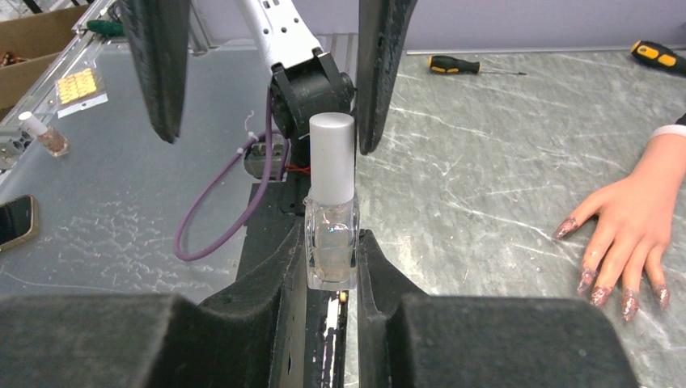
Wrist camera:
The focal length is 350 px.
Operator: Once the image is turned upside down by a half-turn rotation, is the white cap at x=332, y=158 on the right or left of the phone?
Robot: left
Operator: If the camera were focused on the phone, would switching to the white cap at x=332, y=158 mean focusing farther away?
Robot: no
Operator: Starting at the white cap at x=332, y=158 and applying the offset to the phone twice, on which side of the phone do you land, left or right?
Robot: left
Operator: If you pan a magnifier upward starting at the photo's bottom edge, which of the phone or the white cap at x=332, y=158 does it pass over first?
Robot: the phone
